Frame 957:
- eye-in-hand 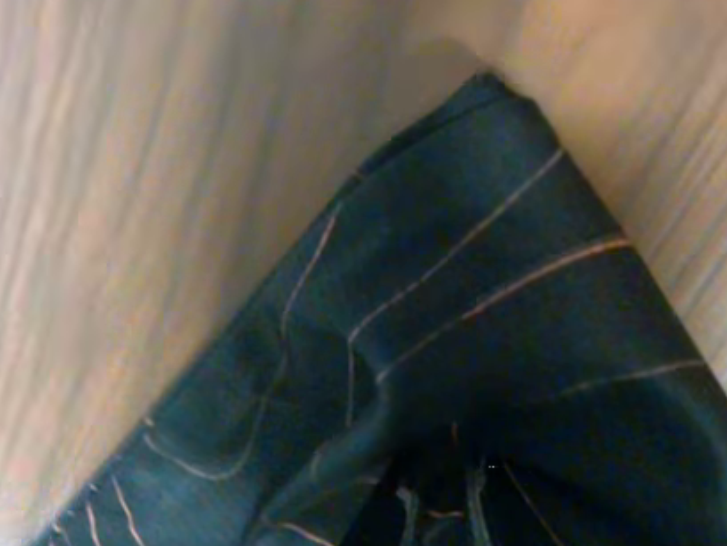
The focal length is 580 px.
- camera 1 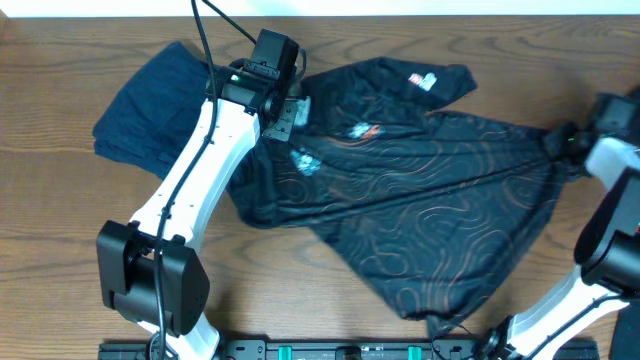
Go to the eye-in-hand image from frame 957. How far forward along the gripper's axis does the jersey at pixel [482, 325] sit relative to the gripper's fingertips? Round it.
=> About 1 cm
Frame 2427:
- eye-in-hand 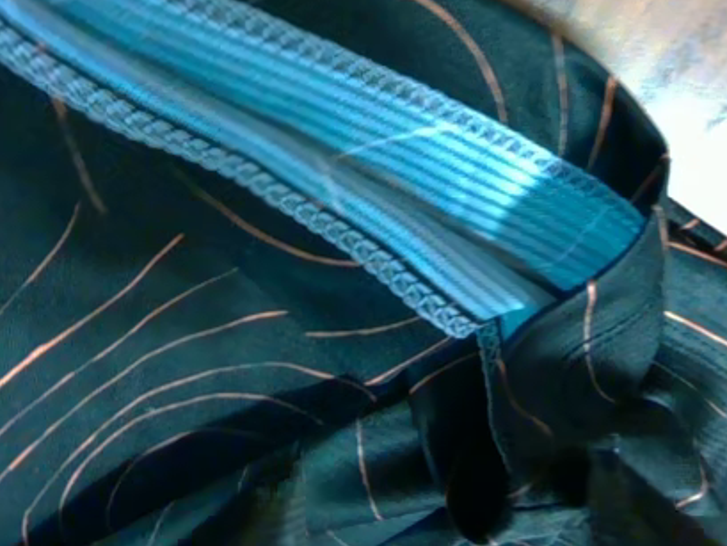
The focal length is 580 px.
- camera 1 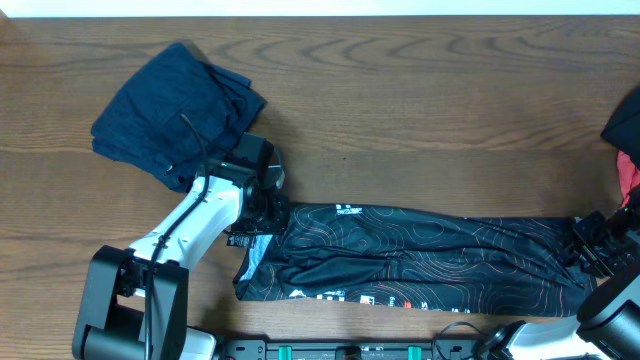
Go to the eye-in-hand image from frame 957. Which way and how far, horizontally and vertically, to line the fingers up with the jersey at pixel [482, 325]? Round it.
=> Right: 1 cm, up: 3 cm
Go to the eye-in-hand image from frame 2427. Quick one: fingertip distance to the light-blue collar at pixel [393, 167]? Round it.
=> About 5 cm
